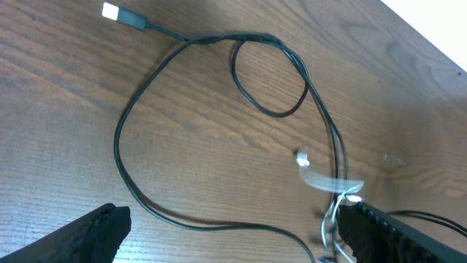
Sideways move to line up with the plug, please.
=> The sideways correction needed to align the end effector with the plug is 0.111 metres to the left.
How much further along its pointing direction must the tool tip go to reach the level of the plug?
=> The plug lies ahead of the gripper tips, along the gripper axis, by 0.198 metres.
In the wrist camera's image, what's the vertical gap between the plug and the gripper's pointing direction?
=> The up/down move of the end effector in its own frame that lines it up with the plug is 0.071 metres up.
